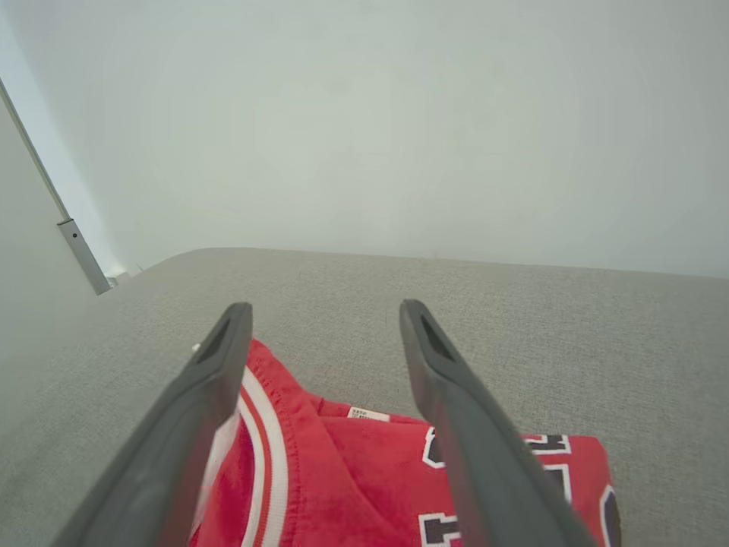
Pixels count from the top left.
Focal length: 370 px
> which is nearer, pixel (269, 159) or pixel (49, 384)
The nearer one is pixel (49, 384).
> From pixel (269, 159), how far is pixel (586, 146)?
I'd say 508 millimeters.
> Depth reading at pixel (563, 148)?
The camera is 498 millimeters from pixel (563, 148).
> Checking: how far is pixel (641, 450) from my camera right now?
The camera is 195 millimeters from pixel (641, 450).
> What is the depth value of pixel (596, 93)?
461 millimeters from the camera.
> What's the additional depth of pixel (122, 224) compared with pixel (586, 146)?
Just about 553 millimeters.
